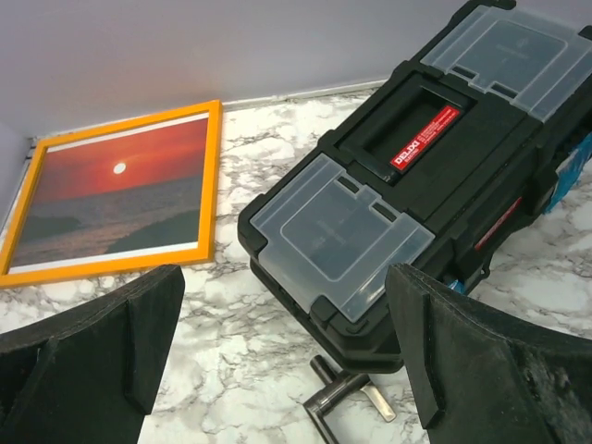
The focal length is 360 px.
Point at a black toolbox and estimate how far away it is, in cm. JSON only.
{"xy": [445, 164], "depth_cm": 33.4}
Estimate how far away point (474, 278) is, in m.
0.36
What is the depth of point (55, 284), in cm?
64.4
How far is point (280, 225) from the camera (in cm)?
34.6
